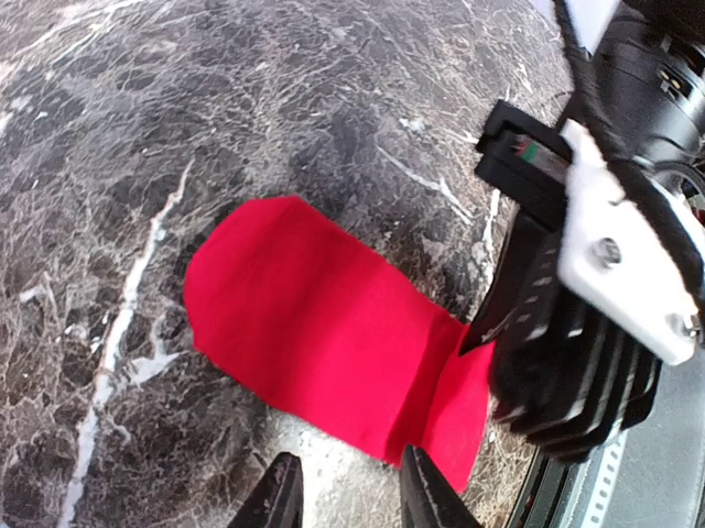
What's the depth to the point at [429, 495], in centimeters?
6
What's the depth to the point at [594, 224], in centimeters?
6
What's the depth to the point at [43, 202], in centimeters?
12
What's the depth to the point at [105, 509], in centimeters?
10
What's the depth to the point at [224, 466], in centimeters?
12
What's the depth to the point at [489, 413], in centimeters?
18
